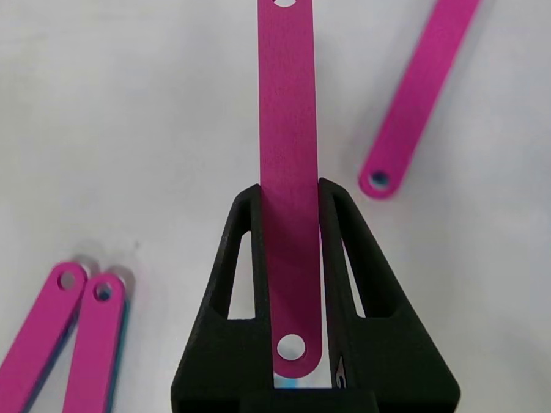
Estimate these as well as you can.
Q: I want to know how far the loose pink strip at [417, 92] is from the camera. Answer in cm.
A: Close to 18.9 cm.
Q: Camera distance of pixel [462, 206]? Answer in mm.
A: Roughly 191 mm.
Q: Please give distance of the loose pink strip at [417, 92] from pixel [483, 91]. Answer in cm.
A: About 3.8 cm.
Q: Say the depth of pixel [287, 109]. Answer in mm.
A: I'd estimate 134 mm.
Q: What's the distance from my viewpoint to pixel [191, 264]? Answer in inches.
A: That's 7.7 in.
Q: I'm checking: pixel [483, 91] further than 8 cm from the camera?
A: yes
